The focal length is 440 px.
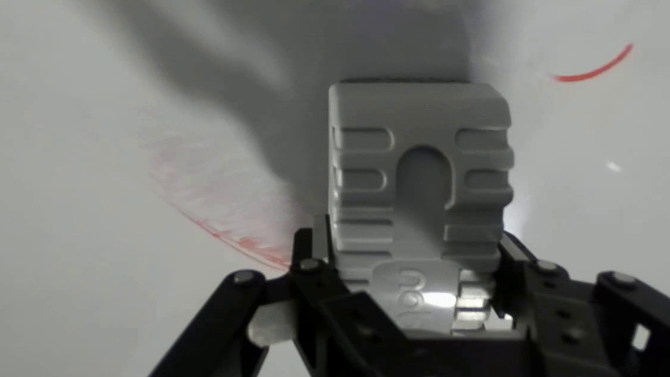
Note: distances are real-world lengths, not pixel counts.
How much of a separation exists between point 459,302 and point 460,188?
0.04m

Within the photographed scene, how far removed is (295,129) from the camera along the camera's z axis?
188mm

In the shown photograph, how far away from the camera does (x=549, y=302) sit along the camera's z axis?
0.10 metres

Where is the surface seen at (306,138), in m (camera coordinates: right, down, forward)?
(-0.013, -0.022, 0.190)

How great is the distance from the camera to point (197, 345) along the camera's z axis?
0.300 ft

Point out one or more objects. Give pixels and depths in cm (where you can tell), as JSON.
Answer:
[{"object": "eraser", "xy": [420, 181], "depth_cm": 13.5}, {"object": "stroke", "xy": [594, 74]}]

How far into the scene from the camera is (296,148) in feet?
0.63

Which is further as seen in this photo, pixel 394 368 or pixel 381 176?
pixel 381 176

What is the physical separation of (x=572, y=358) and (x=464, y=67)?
0.12 meters

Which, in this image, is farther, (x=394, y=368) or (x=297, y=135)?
(x=297, y=135)

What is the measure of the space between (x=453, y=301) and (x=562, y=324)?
1.95 inches

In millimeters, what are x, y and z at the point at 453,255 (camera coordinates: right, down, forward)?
(38, 22, 140)

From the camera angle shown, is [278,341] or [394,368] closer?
[394,368]

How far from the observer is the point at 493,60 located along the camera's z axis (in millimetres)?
171

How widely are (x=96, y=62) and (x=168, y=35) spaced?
0.03 metres

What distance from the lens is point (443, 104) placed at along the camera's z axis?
0.13 metres

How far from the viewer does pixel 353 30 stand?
0.543 ft

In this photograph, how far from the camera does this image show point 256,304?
0.354ft
